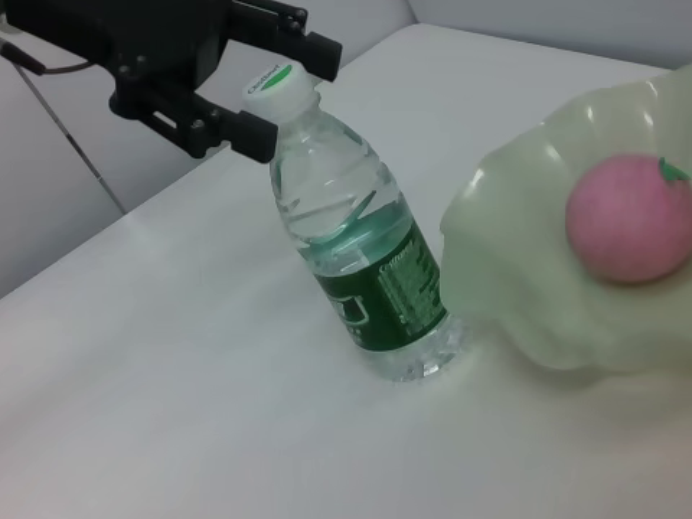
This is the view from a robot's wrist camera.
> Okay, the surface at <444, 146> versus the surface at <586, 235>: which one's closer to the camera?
From the camera's viewpoint, the closer of the surface at <444, 146> and the surface at <586, 235> is the surface at <586, 235>.
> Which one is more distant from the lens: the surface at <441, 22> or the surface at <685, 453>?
Of the surface at <441, 22> and the surface at <685, 453>, the more distant from the viewpoint is the surface at <441, 22>.
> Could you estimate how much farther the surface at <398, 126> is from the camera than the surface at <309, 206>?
The surface at <398, 126> sits deeper in the scene than the surface at <309, 206>, by 306 millimeters.
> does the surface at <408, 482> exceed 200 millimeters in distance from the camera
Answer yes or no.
yes
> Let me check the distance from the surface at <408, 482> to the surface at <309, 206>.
distance from the surface at <408, 482> to the surface at <309, 206> is roughly 138 millimeters
